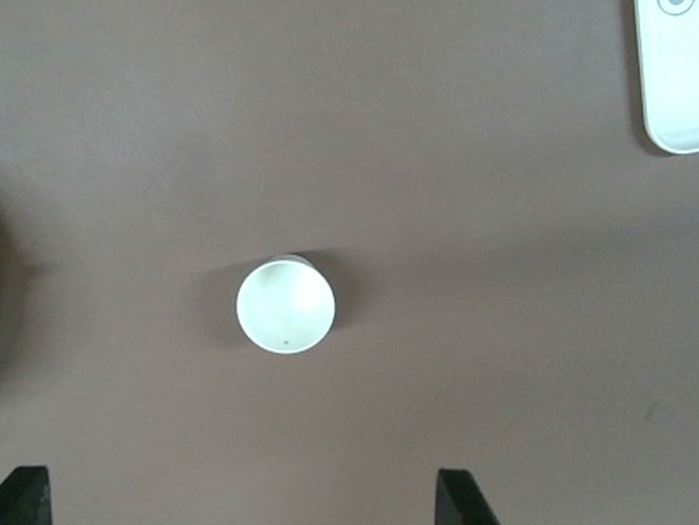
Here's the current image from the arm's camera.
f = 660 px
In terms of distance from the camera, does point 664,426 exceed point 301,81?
yes
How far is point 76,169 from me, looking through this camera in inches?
roughly 22.2 in
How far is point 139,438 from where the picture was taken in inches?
roughly 24.3 in
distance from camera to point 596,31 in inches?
roughly 22.8 in
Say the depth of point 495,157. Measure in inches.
roughly 23.4 in
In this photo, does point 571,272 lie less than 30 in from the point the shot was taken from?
yes
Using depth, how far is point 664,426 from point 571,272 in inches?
roughly 7.1 in
